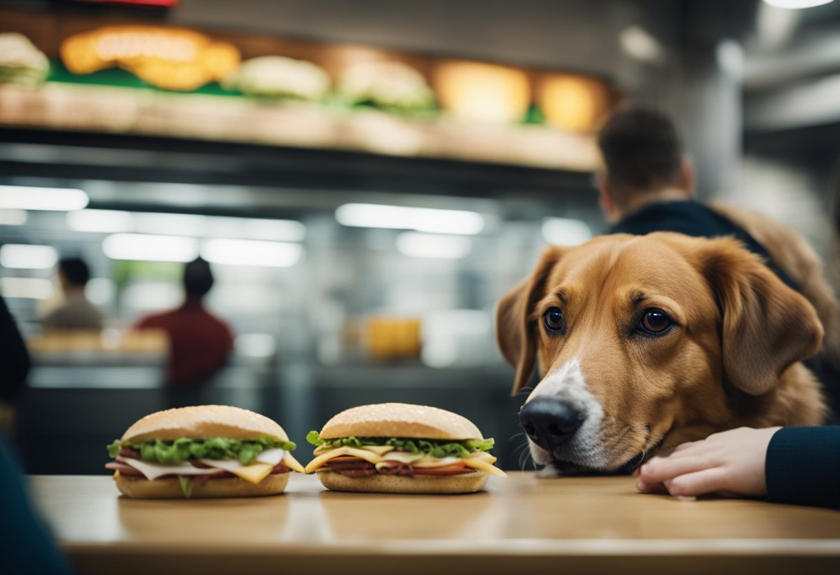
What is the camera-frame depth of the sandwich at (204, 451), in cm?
126.5
